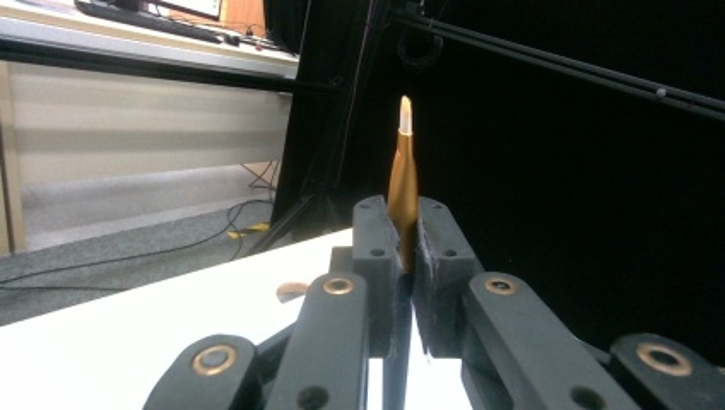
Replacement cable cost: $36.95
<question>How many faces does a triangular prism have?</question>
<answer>A triangular prism has five faces.</answer>
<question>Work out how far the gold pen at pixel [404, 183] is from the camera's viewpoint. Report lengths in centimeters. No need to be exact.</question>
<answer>In camera coordinates, the gold pen at pixel [404, 183] has a depth of 9 centimeters.</answer>
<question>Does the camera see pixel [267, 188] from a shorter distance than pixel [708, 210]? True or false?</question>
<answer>False.</answer>
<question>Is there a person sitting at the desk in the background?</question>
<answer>No, nobody can be seen at the desk.</answer>
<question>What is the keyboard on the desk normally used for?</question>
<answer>A keyboard is normally used for typing text and commands into a computer.</answer>
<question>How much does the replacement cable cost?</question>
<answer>The replacement cable costs $36.95.</answer>
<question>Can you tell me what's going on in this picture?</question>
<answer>A dark grey gripper is holding a slim gold object with a pointed tip above a bright white surface, with black material behind it and a desk off to the left.</answer>
